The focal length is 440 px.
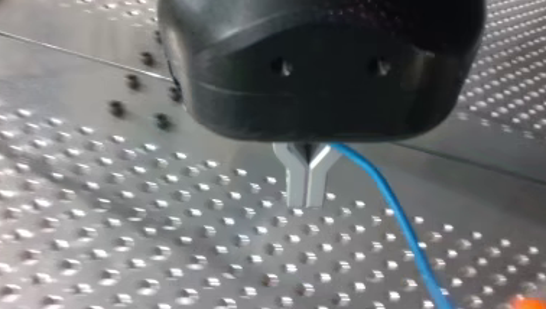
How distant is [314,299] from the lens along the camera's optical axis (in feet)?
0.77

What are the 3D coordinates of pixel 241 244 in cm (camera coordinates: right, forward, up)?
(-1.8, 24.8, -5.1)

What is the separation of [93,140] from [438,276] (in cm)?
22.8

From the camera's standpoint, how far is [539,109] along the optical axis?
1.348 ft

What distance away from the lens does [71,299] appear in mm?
210

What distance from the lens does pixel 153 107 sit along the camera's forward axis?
0.31 m

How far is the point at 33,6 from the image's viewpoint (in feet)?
1.16

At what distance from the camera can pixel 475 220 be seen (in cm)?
30.0

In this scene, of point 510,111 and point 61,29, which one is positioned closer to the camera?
point 61,29

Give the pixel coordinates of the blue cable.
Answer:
(405, 227)

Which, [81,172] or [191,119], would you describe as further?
[191,119]

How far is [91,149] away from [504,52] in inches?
16.55

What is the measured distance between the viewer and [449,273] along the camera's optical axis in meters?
0.27

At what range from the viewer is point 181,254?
237mm

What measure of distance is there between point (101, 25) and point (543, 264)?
14.42 inches

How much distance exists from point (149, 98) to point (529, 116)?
0.33m

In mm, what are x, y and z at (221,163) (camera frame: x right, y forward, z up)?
(-34, 286, -6)

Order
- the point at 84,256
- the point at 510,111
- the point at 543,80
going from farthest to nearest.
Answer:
the point at 543,80
the point at 510,111
the point at 84,256
